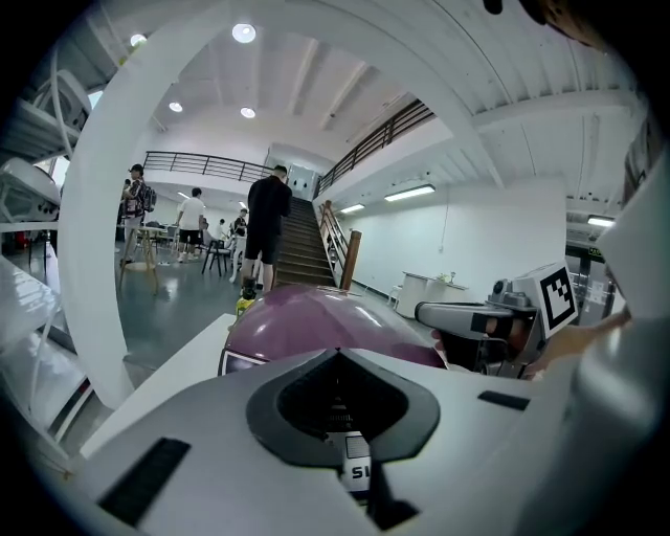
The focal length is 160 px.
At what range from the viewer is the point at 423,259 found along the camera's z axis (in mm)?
2868

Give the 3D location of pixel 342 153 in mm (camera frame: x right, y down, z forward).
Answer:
(394, -5232, 6102)

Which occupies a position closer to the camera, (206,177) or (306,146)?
(206,177)

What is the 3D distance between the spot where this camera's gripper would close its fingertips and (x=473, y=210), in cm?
313.0

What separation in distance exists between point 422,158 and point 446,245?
4.971 ft

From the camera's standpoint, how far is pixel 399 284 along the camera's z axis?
335.7 centimetres

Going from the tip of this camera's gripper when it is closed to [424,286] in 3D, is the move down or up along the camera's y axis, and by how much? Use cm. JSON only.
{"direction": "down", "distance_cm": 22.2}

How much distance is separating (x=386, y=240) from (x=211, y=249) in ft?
12.692

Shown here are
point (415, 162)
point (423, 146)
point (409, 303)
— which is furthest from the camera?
point (409, 303)

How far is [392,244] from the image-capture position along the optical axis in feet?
12.186

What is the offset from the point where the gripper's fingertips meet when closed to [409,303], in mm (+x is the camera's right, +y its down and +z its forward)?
(1275, 501, 2387)

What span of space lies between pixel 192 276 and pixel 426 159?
13.397 feet

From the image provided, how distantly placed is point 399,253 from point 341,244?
1352 millimetres

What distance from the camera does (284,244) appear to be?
3490 mm

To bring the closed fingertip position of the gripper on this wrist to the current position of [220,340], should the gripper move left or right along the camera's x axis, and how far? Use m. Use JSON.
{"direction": "left", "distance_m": 0.360}

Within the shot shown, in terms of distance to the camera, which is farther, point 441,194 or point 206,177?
point 206,177

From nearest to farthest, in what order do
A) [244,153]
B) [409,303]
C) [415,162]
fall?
[415,162] < [409,303] < [244,153]

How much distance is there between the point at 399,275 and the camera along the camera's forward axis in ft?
11.115

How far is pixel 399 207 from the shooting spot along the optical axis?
3584 mm

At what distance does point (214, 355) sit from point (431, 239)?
3371 mm

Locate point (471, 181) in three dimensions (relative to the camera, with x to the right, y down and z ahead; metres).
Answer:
(2.362, -1.528, 1.988)

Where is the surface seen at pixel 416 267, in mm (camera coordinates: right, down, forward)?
(1673, -59, 3009)

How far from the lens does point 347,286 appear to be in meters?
2.982

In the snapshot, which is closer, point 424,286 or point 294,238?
point 424,286

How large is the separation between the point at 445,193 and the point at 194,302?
4.292 metres

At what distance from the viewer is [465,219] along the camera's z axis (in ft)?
7.003

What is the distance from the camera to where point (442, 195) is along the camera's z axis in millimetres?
2549
